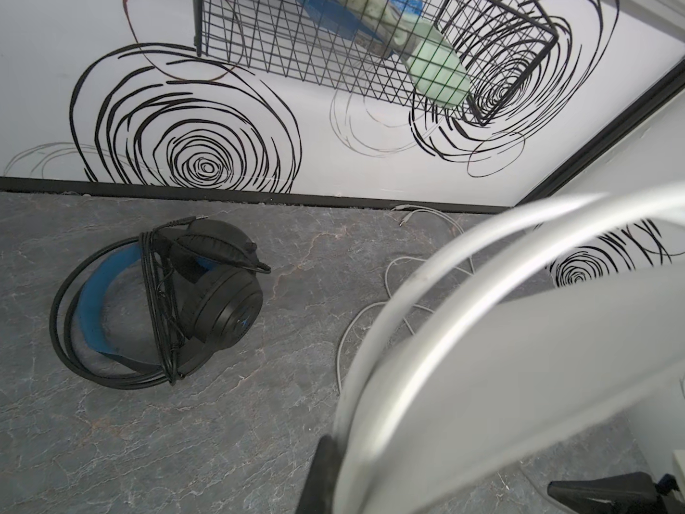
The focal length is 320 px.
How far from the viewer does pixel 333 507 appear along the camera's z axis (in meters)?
0.067

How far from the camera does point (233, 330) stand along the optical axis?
1.229 ft

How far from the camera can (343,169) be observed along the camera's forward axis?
0.607 meters

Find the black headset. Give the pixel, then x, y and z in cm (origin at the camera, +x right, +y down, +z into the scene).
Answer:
(219,304), at (-13.4, 4.9, 34.9)

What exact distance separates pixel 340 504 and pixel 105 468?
38.5cm

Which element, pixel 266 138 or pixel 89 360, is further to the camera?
pixel 266 138

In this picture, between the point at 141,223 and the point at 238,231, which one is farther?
the point at 141,223

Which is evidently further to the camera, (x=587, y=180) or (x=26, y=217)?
(x=587, y=180)

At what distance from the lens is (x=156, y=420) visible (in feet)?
1.175

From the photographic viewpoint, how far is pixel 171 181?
53.1cm

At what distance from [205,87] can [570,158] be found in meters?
0.758

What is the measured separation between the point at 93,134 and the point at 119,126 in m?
0.035

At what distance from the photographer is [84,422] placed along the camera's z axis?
33.7cm

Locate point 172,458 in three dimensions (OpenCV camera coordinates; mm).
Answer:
(-186, 206, 347)

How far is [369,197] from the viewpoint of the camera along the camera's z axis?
0.682 m

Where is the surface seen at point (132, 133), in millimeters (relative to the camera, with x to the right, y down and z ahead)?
(-293, -161, 455)

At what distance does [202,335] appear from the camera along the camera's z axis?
35.0 cm

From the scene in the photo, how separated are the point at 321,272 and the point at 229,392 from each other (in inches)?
8.44
